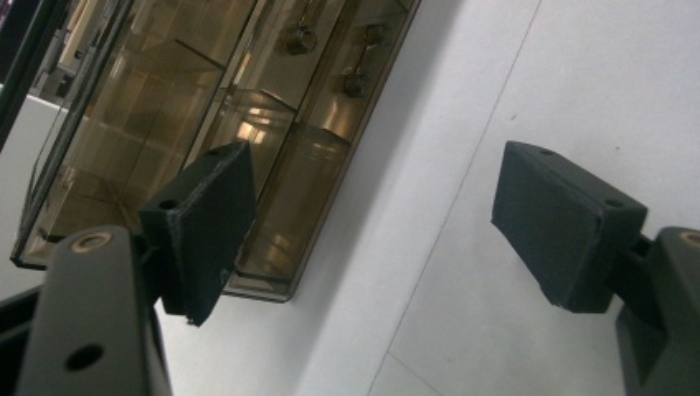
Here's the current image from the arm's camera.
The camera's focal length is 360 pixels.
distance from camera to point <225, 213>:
3.6 inches
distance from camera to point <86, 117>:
4.1 inches
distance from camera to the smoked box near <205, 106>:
4.9 inches
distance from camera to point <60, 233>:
4.3 inches
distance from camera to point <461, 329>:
4.5 inches
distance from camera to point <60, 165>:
4.1 inches
